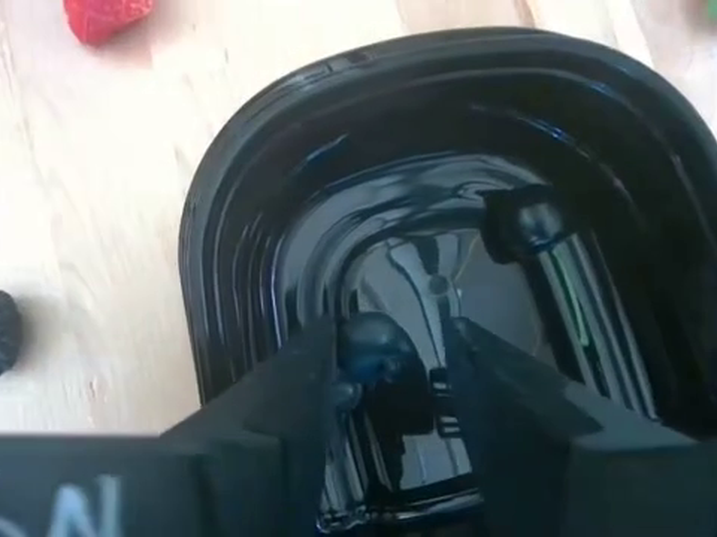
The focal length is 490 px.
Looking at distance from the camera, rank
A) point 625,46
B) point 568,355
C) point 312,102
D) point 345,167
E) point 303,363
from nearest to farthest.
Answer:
point 303,363, point 312,102, point 345,167, point 568,355, point 625,46

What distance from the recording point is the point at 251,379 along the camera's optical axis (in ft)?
0.24

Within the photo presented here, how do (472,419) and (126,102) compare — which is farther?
(126,102)

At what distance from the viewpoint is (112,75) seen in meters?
0.17

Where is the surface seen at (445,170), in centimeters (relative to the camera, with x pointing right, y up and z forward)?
(2.7, 3.0, 15.1)

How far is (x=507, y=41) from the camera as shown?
0.12m

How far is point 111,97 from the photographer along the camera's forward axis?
0.17 m

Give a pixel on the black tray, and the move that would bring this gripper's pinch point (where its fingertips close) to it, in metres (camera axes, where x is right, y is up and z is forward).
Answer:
(232, 196), offset (-0.042, 0.037, 0.017)

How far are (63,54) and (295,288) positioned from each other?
0.12 metres

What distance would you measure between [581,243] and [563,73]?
5.6 centimetres

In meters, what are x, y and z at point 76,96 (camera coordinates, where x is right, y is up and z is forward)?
(-0.102, 0.062, 0.172)

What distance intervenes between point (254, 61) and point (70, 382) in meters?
0.13

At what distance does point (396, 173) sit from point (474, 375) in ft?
0.26

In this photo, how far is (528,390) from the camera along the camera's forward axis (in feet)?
0.23

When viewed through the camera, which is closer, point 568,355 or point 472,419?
point 472,419

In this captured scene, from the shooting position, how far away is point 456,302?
15.7cm

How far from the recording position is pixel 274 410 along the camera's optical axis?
0.213 ft

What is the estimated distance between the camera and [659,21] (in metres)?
0.20
